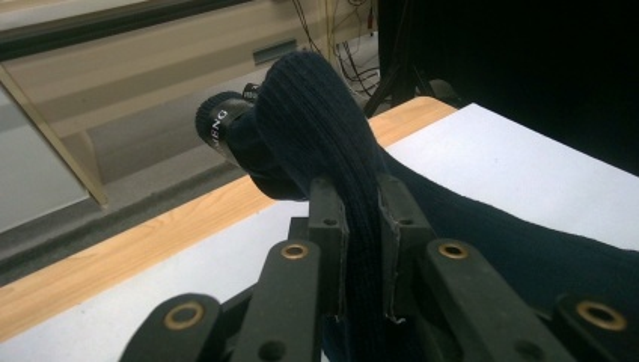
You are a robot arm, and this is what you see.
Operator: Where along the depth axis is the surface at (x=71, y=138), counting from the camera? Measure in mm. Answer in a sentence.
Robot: As far as I can tell, the surface at (x=71, y=138) is 1270 mm from the camera.
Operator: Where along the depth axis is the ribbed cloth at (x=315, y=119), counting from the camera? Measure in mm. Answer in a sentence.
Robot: As far as I can tell, the ribbed cloth at (x=315, y=119) is 104 mm from the camera.
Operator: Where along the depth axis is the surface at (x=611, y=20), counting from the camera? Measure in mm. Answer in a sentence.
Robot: As far as I can tell, the surface at (x=611, y=20) is 844 mm from the camera.
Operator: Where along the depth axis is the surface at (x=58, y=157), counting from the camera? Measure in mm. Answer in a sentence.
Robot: As far as I can tell, the surface at (x=58, y=157) is 1141 mm from the camera.
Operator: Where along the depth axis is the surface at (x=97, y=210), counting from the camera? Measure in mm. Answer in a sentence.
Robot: As far as I can tell, the surface at (x=97, y=210) is 1313 mm from the camera.
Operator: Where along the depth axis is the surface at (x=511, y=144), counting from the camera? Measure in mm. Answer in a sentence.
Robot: As far as I can tell, the surface at (x=511, y=144) is 452 mm from the camera.
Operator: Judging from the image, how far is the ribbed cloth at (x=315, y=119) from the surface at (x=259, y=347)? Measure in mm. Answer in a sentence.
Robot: Measured point to point, the ribbed cloth at (x=315, y=119) and the surface at (x=259, y=347) are 72 mm apart.
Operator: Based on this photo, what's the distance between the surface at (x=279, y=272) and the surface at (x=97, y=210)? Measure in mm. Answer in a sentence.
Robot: As the crow flies, the surface at (x=279, y=272) to the surface at (x=97, y=210) is 1539 mm.
